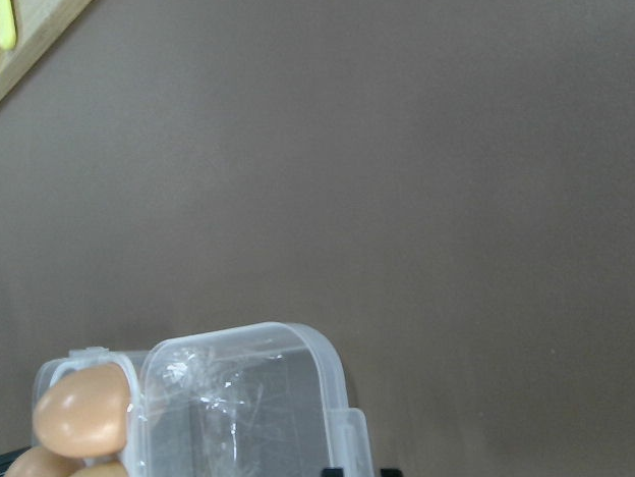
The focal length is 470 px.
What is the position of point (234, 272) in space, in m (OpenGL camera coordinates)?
(-0.042, -0.017, -0.239)

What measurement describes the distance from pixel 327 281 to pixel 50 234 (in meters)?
0.269

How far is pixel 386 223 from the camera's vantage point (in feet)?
0.621

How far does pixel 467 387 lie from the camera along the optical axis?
16.4 cm

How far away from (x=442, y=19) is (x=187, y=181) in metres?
0.159

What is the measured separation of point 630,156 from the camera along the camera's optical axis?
0.462 feet

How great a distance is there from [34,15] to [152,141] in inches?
7.89

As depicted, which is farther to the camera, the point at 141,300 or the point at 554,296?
the point at 141,300

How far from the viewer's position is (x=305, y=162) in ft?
0.714

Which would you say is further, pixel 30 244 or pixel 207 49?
pixel 30 244

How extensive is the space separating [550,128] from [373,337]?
0.099m

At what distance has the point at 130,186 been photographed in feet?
0.998

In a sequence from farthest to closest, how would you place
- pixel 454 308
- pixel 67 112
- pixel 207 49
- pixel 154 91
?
1. pixel 67 112
2. pixel 154 91
3. pixel 207 49
4. pixel 454 308

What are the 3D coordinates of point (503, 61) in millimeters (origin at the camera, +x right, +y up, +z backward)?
(66, 63, -167)

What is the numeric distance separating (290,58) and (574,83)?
0.129m

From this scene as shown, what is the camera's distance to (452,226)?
0.566 feet

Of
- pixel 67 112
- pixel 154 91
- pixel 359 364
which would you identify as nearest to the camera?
pixel 359 364

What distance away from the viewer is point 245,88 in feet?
0.810

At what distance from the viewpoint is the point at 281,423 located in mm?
208

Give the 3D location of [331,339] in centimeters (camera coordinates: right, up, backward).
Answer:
(0.6, -4.3, -20.0)

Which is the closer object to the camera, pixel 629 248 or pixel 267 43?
pixel 629 248

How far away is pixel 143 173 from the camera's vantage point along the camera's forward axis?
297mm

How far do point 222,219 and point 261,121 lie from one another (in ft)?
0.179
